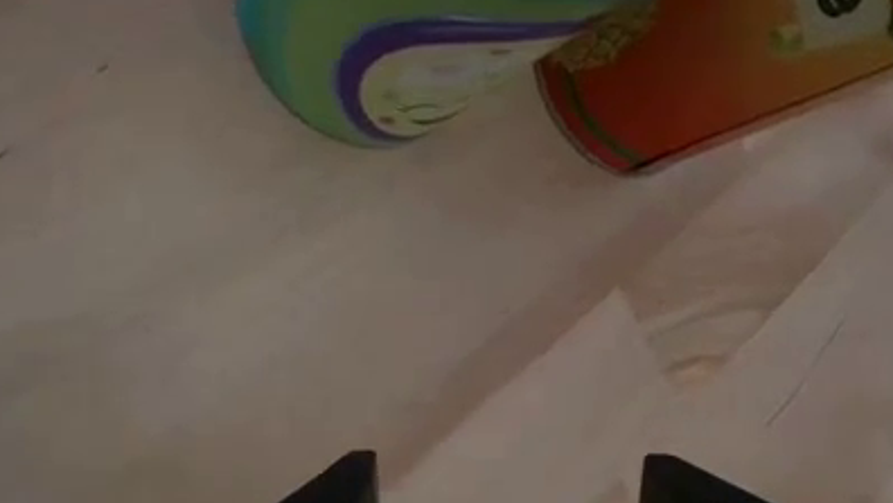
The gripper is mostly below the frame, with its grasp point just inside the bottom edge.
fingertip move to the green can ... left 2 cm / up 7 cm / forward 5 cm
